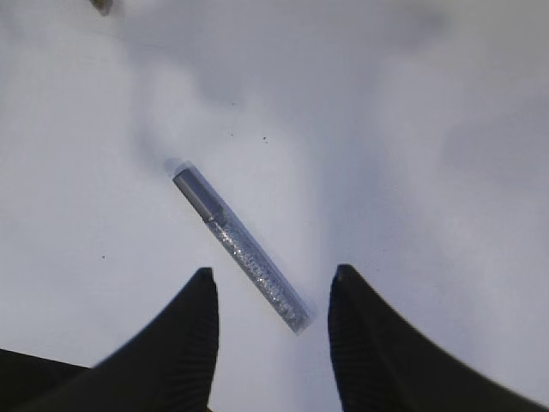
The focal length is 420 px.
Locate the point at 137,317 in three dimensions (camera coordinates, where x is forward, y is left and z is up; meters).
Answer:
(0.272, 0.089, -0.082)

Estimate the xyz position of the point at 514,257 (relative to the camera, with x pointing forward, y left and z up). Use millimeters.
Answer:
(281, -157, -45)

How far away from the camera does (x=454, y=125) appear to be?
25.4 cm

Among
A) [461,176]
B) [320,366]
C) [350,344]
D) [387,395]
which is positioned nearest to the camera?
[387,395]

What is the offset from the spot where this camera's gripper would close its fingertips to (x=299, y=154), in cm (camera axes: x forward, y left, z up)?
(13.0, -1.5, 4.6)

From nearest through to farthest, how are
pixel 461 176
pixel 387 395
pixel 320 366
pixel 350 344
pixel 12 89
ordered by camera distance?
pixel 387 395 → pixel 350 344 → pixel 12 89 → pixel 461 176 → pixel 320 366

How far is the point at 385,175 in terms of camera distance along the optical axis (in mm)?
259

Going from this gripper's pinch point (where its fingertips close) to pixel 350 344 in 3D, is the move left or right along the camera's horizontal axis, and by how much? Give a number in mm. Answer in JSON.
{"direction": "right", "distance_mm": 18}

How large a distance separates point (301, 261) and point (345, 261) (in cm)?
2.8

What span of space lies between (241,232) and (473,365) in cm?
19.5

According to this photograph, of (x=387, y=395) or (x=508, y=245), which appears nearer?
(x=387, y=395)

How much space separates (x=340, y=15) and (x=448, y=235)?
0.499 feet

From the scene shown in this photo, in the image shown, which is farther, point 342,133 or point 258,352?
point 258,352

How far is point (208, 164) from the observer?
24.9 cm

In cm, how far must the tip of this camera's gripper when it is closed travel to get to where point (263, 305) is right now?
16.4

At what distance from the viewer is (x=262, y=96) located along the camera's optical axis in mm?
241

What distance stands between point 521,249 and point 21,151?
31.4 cm

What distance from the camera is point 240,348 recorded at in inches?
11.17

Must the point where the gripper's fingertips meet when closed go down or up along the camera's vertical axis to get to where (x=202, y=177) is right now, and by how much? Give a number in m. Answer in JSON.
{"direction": "up", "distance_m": 0.033}

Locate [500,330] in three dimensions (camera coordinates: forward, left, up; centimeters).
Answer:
(29.6, -15.6, -9.8)

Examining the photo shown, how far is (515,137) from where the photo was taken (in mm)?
259

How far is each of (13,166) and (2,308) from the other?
0.09m

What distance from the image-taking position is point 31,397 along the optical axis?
0.28 m

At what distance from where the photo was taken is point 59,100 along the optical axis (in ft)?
0.77

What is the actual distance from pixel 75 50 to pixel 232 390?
236 millimetres

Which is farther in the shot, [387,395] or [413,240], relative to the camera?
[413,240]

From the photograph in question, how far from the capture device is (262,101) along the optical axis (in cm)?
24.1
